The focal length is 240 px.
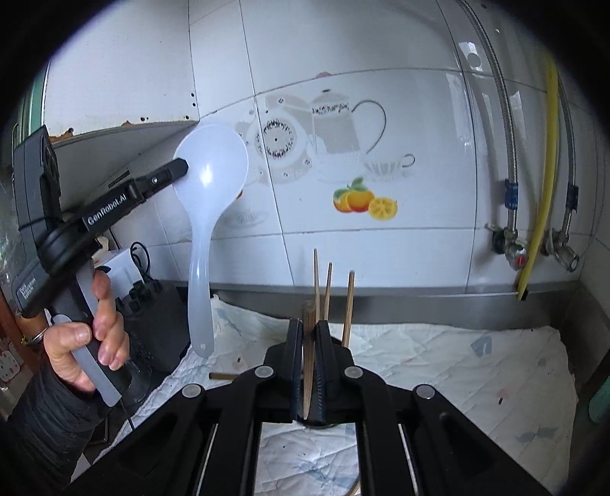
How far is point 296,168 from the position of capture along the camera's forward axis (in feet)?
1.155

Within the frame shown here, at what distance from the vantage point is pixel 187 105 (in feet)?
1.031

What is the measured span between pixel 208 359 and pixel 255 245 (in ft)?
0.890

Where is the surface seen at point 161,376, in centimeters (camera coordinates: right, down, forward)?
(-32.8, 25.5, 41.2)

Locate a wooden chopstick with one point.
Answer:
[307, 366]

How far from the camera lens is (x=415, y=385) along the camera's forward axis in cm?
32.0

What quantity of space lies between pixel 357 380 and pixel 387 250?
32.8 centimetres

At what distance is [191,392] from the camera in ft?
0.203

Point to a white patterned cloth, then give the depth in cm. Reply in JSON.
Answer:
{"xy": [457, 363], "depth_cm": 32.5}

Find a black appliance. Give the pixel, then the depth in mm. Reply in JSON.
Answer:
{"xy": [152, 324], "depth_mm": 397}

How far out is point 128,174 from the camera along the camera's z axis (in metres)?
0.467

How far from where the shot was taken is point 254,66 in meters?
0.280

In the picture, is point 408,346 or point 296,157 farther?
point 408,346

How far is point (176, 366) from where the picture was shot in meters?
0.437

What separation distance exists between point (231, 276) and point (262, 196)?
0.679ft

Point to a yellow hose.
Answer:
[550, 159]

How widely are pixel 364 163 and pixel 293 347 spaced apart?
11.93 inches

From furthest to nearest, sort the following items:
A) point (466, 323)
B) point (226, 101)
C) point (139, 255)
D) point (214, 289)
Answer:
point (139, 255), point (214, 289), point (466, 323), point (226, 101)

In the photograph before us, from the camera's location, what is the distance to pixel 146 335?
0.382 meters

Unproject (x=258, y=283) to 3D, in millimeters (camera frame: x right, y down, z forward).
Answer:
(-101, 42, 491)

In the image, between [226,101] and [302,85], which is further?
[226,101]
